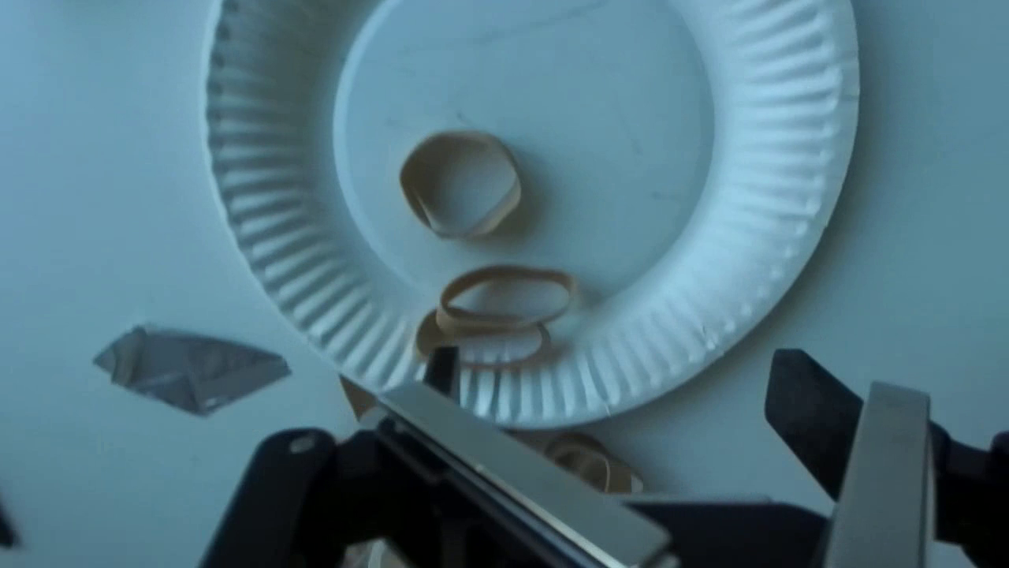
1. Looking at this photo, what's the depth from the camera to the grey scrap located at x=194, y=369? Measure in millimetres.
240
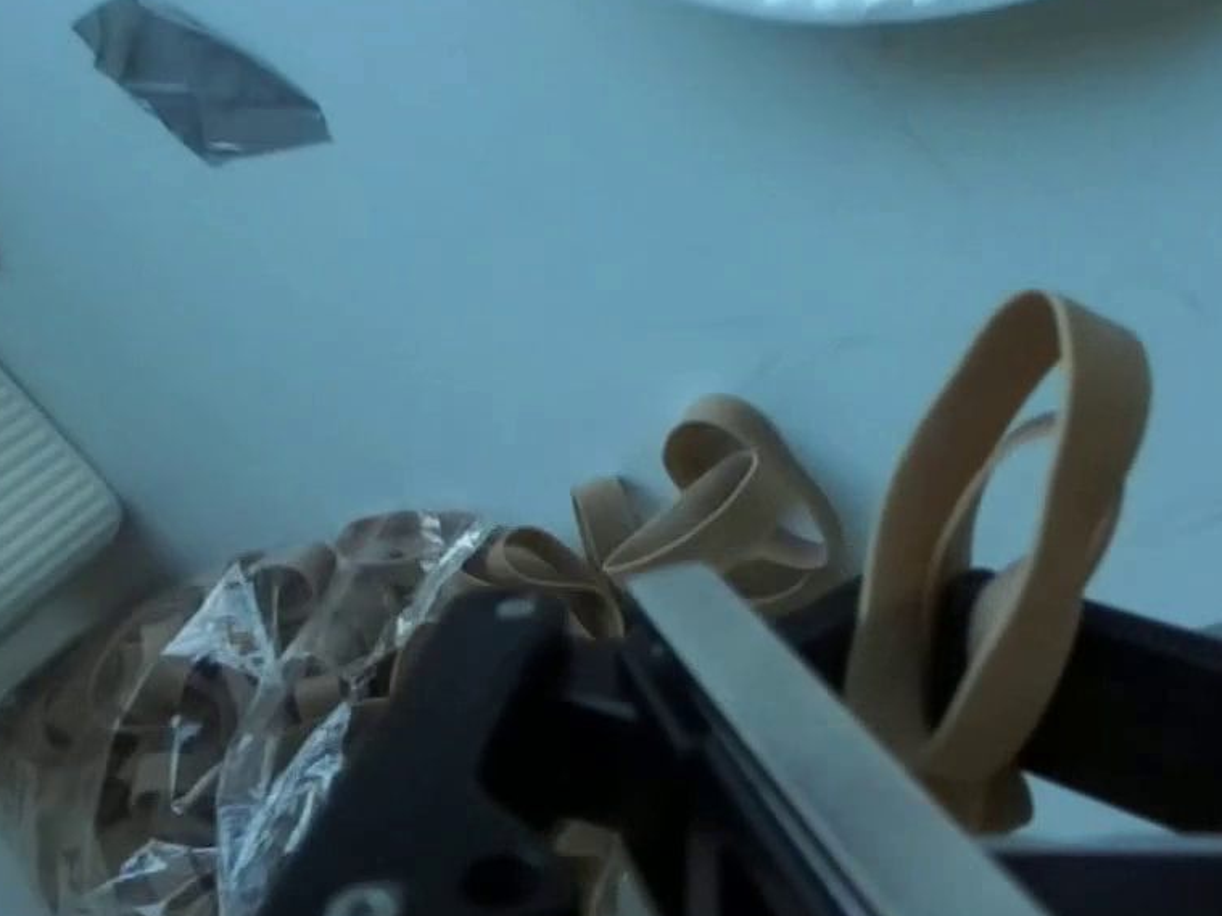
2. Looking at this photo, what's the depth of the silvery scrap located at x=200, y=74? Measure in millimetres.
308
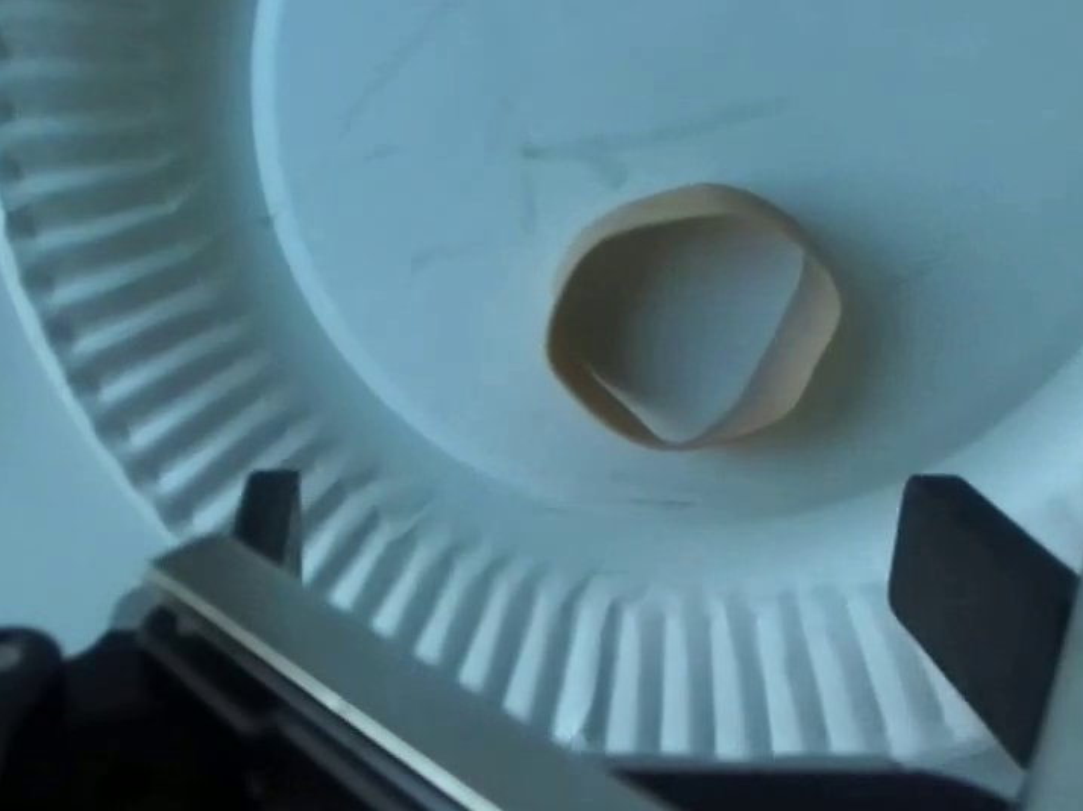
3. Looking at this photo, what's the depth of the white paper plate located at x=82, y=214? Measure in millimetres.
183
